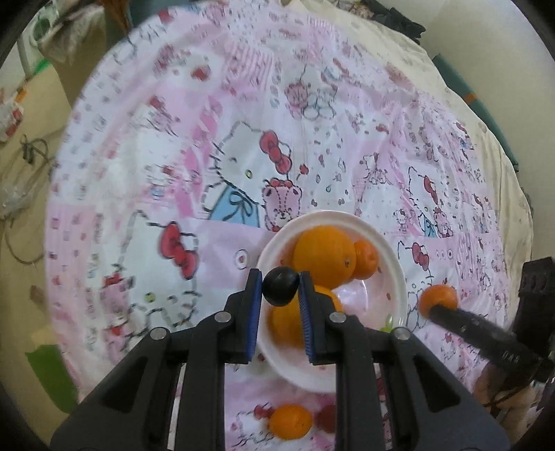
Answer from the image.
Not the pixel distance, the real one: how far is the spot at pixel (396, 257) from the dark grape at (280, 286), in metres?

0.198 m

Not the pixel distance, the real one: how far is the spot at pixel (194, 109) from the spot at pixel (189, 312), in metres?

0.221 m

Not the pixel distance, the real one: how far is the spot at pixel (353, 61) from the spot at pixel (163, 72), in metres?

0.480 m

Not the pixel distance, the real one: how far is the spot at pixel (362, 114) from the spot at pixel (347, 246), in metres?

0.291 m

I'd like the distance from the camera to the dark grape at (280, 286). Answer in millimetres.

115 mm

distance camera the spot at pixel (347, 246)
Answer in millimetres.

193 mm

